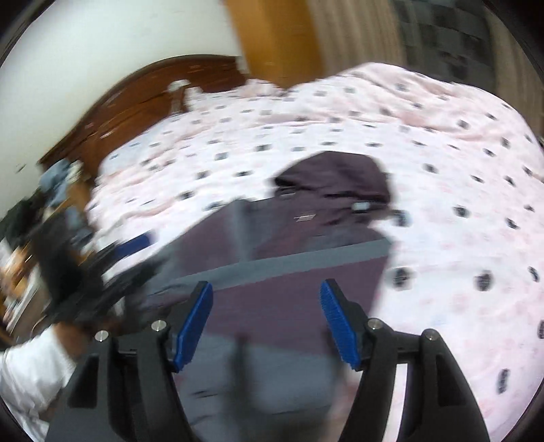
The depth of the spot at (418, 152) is 38 cm.
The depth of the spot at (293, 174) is 39 cm.
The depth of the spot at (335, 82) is 68 cm.
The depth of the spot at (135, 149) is 84 cm.
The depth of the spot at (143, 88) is 100 cm.
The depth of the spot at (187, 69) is 114 cm.
